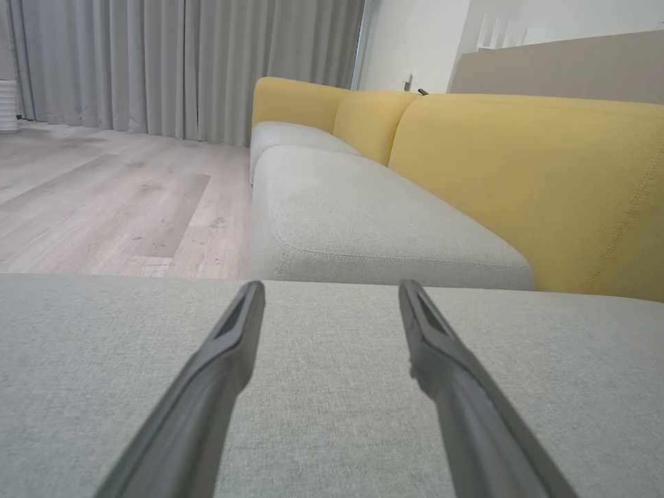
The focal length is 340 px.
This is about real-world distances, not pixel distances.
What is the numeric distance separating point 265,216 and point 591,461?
0.665 meters

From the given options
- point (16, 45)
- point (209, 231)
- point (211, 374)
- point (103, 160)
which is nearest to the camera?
point (211, 374)

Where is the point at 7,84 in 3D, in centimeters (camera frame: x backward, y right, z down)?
(-224.9, -225.8, -115.3)

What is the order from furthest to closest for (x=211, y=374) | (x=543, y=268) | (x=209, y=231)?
(x=209, y=231)
(x=543, y=268)
(x=211, y=374)

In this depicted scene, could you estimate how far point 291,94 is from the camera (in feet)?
8.781

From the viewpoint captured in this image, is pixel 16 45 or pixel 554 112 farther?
pixel 16 45

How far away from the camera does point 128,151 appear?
2.443m

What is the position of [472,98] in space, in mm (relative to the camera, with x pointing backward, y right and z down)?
(-1135, 465, -501)

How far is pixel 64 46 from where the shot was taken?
9.199ft

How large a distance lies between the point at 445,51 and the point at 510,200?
1315 mm

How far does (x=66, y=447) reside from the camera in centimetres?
16.4

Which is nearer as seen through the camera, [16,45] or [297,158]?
[297,158]

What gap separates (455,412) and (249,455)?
0.150 m

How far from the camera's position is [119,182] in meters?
1.762

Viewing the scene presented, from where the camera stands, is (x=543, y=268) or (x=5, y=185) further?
(x=5, y=185)

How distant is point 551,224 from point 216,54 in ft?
10.813

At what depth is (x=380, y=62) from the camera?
2.690 metres

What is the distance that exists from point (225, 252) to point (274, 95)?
1920mm

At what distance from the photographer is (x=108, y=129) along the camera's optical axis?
311.9 centimetres

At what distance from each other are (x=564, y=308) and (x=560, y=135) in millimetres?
500

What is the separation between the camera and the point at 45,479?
14.8 centimetres

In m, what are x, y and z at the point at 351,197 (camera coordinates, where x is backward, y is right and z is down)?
(-0.790, 0.045, -0.119)

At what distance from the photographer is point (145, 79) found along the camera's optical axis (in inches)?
119.66
